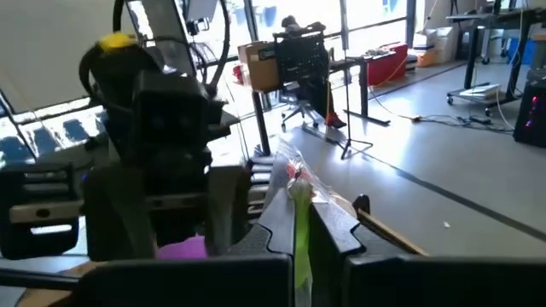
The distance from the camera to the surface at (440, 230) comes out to 1.7 m.
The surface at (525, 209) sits 1.8 m from the camera.
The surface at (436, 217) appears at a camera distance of 1.8 m.
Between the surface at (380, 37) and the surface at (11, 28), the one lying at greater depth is the surface at (380, 37).
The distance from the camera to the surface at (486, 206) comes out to 1.8 m.
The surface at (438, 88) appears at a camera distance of 3.9 m.
